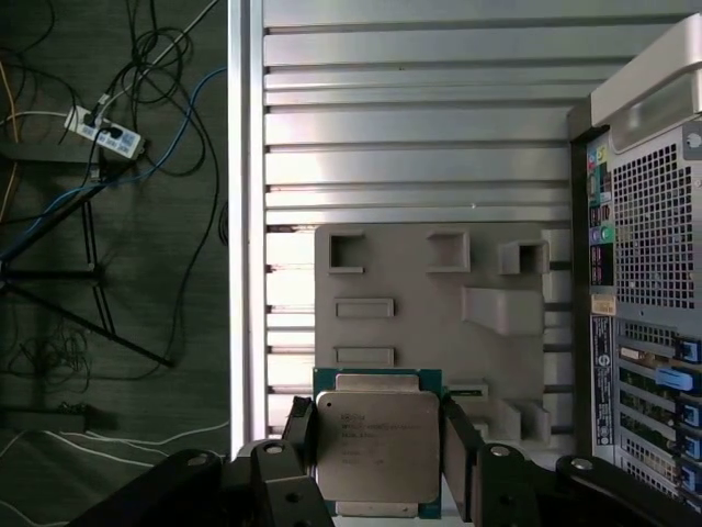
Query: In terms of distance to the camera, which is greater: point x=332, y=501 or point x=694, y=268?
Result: point x=694, y=268
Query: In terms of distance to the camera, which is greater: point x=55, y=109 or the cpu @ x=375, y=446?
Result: point x=55, y=109
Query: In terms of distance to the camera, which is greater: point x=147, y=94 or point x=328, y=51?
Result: point x=147, y=94
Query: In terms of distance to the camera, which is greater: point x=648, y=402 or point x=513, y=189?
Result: point x=513, y=189
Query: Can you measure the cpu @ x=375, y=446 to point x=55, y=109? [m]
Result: 1.586
